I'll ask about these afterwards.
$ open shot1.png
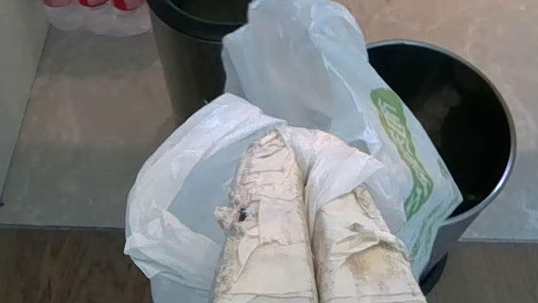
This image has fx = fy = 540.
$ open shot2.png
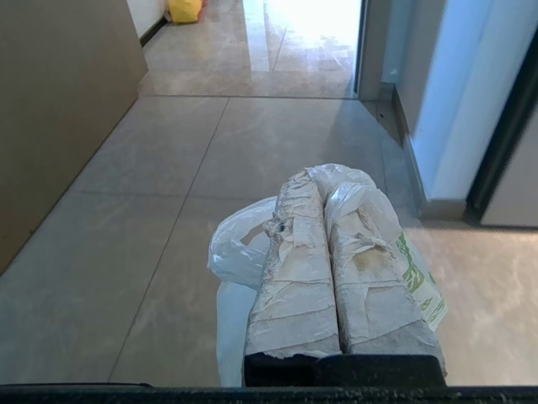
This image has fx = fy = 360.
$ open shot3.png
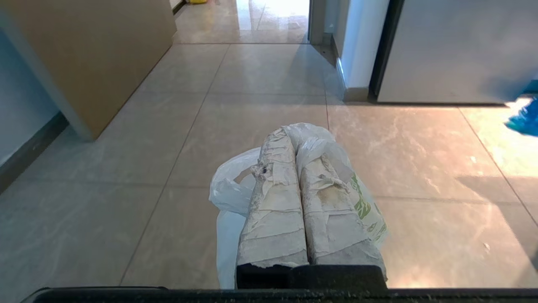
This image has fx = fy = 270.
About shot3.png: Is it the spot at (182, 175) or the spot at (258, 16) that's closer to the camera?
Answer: The spot at (182, 175)
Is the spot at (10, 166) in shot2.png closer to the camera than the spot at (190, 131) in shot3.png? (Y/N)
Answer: Y
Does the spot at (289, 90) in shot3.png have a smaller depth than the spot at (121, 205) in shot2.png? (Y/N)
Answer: N
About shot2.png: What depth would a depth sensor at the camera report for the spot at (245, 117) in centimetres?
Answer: About 145.5 cm
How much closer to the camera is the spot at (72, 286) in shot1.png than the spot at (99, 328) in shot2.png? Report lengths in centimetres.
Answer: 11.2 cm
